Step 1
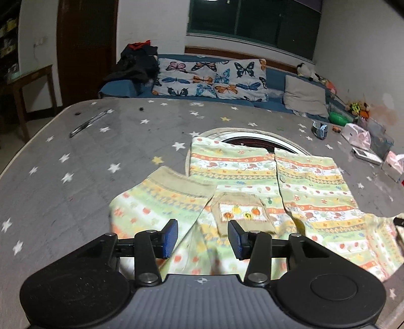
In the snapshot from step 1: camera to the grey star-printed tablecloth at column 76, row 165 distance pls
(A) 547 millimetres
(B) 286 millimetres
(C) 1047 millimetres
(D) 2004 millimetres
(B) 286 millimetres
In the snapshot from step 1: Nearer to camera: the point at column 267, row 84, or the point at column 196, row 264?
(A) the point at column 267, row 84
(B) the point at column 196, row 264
(B) the point at column 196, row 264
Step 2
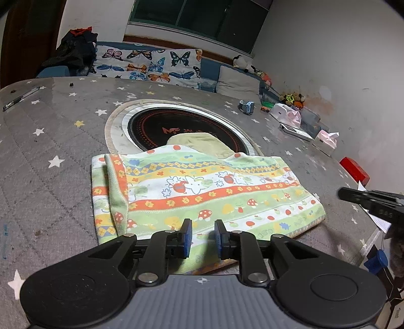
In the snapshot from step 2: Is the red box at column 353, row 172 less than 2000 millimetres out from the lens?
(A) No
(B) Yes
(B) Yes
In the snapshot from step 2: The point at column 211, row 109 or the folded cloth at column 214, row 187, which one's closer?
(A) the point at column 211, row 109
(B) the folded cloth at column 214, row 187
(B) the folded cloth at column 214, row 187
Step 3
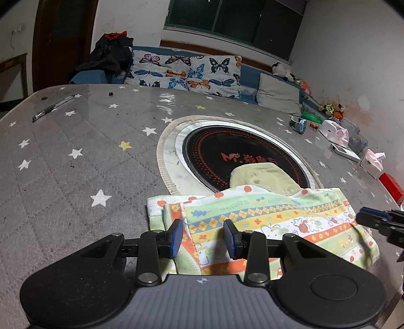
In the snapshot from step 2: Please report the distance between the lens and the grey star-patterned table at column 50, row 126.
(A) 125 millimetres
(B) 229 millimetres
(B) 229 millimetres
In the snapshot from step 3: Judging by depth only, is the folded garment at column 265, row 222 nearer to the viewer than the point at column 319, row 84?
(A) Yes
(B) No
(A) Yes
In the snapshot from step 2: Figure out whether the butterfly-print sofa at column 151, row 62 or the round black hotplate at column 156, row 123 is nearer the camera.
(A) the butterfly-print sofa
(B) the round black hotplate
(B) the round black hotplate
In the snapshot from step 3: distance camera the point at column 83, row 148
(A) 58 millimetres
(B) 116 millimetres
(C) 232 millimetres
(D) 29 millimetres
(C) 232 millimetres
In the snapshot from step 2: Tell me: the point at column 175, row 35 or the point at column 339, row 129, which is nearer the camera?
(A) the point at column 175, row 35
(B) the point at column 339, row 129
(B) the point at column 339, row 129
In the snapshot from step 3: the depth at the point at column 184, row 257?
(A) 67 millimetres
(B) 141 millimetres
(B) 141 millimetres
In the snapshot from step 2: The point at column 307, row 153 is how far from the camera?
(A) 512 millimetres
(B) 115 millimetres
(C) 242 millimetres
(A) 512 millimetres
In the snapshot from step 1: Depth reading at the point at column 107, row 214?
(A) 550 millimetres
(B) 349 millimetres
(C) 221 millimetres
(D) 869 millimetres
(C) 221 millimetres
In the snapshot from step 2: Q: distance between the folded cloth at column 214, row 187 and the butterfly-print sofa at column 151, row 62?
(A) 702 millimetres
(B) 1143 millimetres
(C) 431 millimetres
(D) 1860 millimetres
(D) 1860 millimetres
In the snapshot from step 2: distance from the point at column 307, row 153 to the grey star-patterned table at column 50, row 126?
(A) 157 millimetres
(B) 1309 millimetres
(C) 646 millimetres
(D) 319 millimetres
(C) 646 millimetres
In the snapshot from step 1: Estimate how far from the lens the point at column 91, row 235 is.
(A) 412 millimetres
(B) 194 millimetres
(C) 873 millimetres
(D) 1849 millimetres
(B) 194 millimetres
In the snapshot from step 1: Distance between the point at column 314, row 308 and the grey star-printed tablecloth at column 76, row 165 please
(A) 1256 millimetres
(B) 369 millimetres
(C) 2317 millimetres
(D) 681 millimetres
(B) 369 millimetres
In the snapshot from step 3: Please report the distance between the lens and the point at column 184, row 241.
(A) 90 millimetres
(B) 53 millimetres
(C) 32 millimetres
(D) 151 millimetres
(D) 151 millimetres
